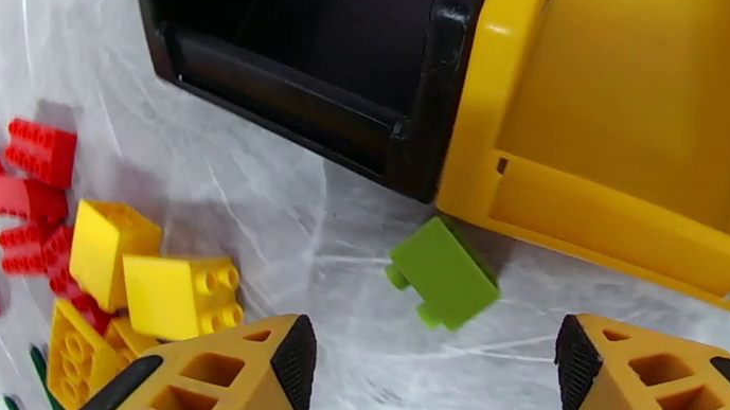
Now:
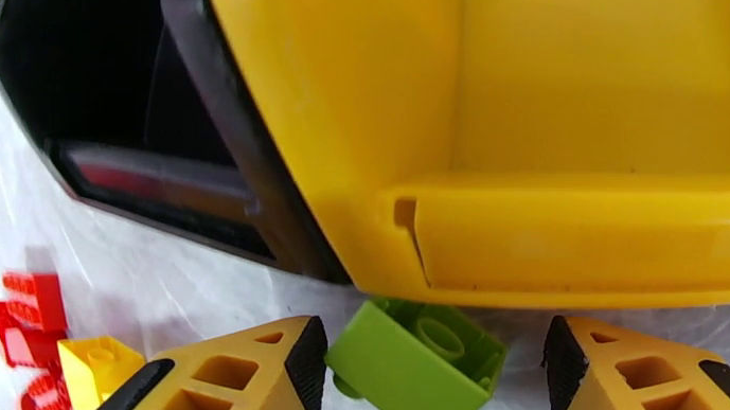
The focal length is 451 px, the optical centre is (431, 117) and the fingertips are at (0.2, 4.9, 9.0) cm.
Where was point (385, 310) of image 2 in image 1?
[445, 225]
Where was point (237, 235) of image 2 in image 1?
[347, 150]
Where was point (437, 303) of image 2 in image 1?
[485, 228]
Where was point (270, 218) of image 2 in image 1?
[407, 147]
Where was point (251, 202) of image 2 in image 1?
[398, 132]
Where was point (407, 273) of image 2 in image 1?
[482, 203]
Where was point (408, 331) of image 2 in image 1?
[458, 241]
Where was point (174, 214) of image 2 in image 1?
[289, 119]
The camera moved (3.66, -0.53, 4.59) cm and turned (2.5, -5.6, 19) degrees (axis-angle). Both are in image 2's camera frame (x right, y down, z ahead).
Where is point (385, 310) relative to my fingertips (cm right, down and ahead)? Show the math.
In image 1: (445, 225)
Lens distortion: small
With the camera's turn undone = (445, 225) rotated by (-2.5, 5.6, -19) degrees = (528, 229)
Shift in x = 528 - 385 = 143 px
Pixels from centre = 528 - 431 = 97 px
Depth = (focal length * move right - pixels from centre * move ahead) / shift = (451 * 3.66 - 97 * 4.59) / 143 = (1650.66 - 445.23) / 143 = 1205.43 / 143 = 8.4 cm
Right of the camera: about -0.9 cm
Down from the camera: about 3.9 cm
From the fingertips = (right, down, depth) - fingertips = (-0.9, 3.9, 8.4) - (0.2, 4.9, 9.0) = (-1.1, -1.0, -0.6) cm
Between the fingers? maybe
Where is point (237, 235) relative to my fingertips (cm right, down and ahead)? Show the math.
In image 1: (347, 150)
Lens distortion: too large to triangulate
Estimated depth: about 8.7 cm
Right of the camera: about -4.1 cm
Down from the camera: about 2.5 cm
From the fingertips = (right, down, depth) - fingertips = (-4.1, 2.5, 8.7) - (0.2, 4.9, 9.0) = (-4.3, -2.4, -0.3) cm
Between the fingers? no
